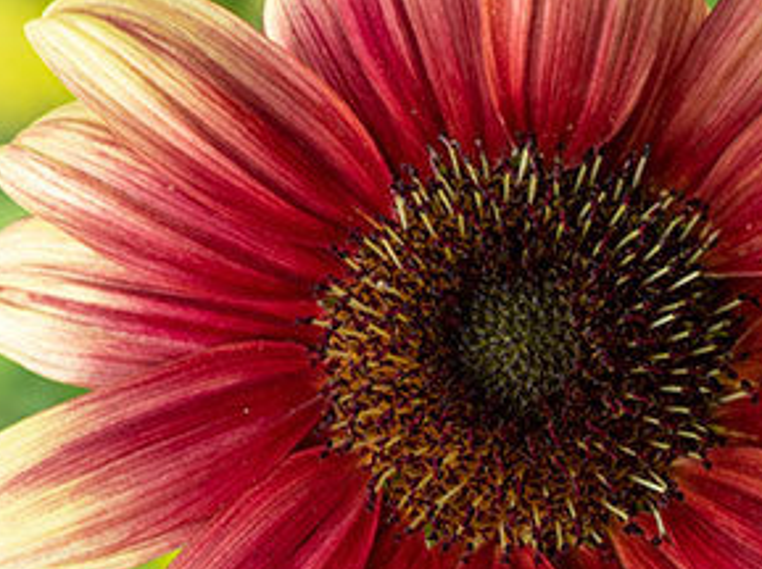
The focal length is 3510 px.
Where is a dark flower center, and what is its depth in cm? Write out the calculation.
Location: (528, 351)
Edges: (349, 451), (707, 241)
Apparent size = sqrt((707 - 349)^2 + (451 - 241)^2) = 415 px
Actual size: about 4.9 cm
Distance = focal length * actual size / apparent size = 3510 * 4.9 / 415 = 41.4 cm
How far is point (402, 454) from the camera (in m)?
0.409
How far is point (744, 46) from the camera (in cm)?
38.7
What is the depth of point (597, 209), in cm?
40.6
